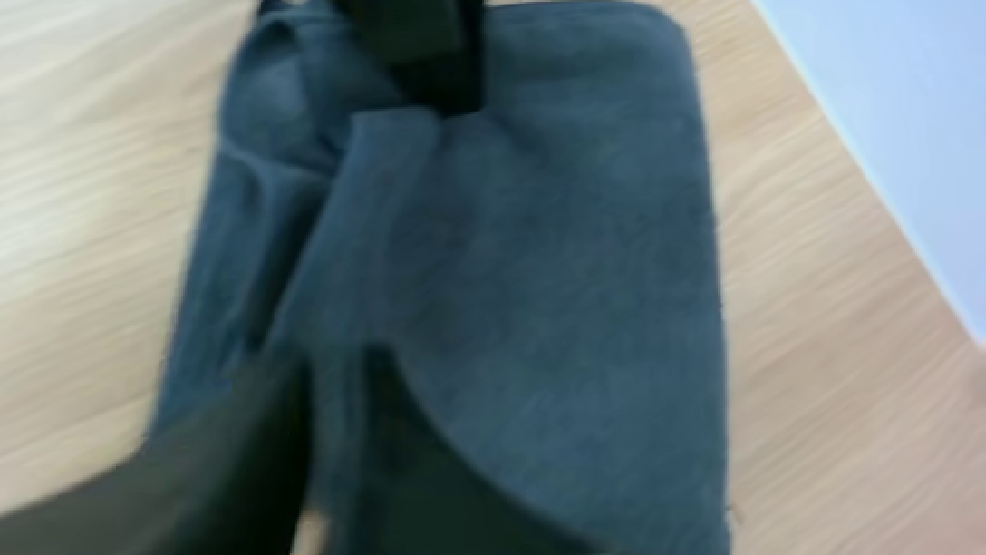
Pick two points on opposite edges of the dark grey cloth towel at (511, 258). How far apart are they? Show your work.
Actual span ≈ 17.1 cm
Opposite edges: (210, 195), (719, 303)
Apparent span = √((719 - 210)² + (303 - 195)²) = 520 px
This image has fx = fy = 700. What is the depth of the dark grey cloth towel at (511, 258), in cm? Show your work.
Distance = focal length · actual span / apparent span = 700 · 17.1 / 520 = 23.0 cm
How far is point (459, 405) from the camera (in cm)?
20.6
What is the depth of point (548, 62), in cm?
24.8
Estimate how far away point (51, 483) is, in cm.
19.7
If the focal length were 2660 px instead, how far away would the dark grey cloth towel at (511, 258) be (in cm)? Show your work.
Distance = focal length · actual span / apparent span = 2660 · 17.1 / 520 = 87.5 cm
